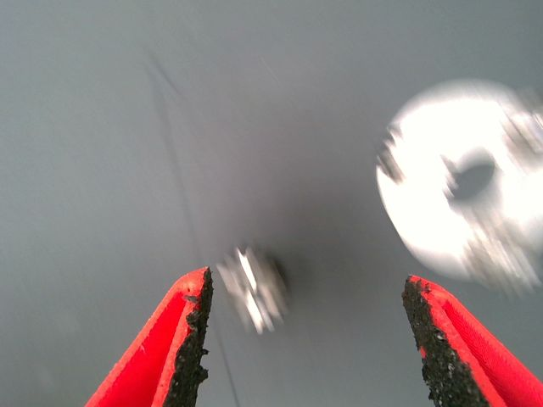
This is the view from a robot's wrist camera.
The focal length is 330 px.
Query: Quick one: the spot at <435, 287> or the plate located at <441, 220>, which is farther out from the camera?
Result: plate located at <441, 220>
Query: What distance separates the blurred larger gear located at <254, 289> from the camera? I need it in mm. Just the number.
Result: 292
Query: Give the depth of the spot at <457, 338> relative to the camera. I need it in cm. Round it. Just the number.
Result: 7
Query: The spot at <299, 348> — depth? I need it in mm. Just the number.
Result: 303
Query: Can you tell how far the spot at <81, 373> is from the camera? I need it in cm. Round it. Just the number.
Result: 31
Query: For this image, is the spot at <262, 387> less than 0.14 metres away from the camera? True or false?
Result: false
